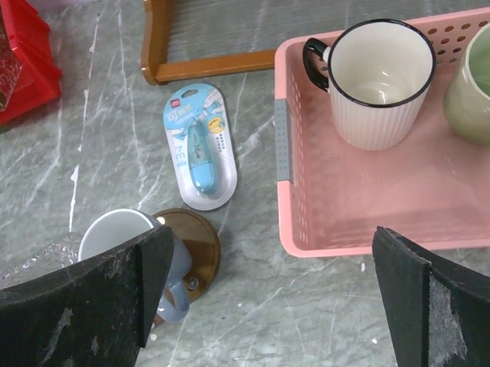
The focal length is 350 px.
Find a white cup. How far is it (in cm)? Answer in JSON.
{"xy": [380, 58], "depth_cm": 33.9}
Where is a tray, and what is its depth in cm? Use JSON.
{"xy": [429, 187], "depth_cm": 35.0}
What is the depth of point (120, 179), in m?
0.424
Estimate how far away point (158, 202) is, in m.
0.405
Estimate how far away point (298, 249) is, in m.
0.275
